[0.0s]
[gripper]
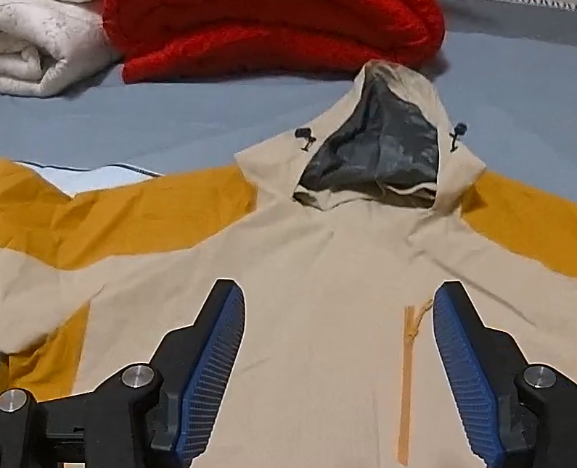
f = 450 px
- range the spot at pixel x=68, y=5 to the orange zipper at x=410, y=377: 82.8 centimetres
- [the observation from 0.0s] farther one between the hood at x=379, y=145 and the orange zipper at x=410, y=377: the hood
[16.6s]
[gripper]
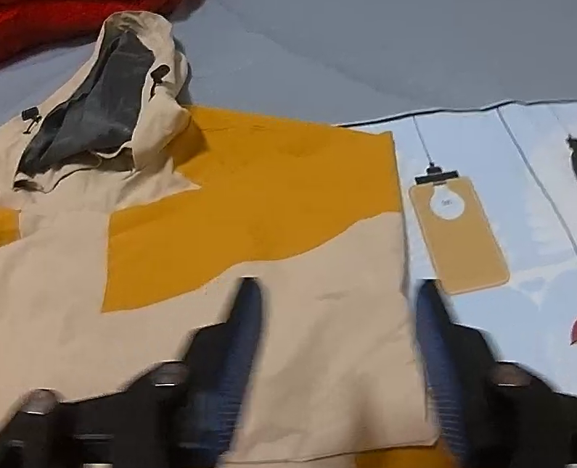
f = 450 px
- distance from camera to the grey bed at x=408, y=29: 52.2 centimetres
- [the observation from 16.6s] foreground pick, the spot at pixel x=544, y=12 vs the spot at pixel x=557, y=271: the spot at pixel x=557, y=271
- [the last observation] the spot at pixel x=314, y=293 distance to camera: 31.5 centimetres
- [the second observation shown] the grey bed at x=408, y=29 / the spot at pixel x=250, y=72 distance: 21.5 centimetres
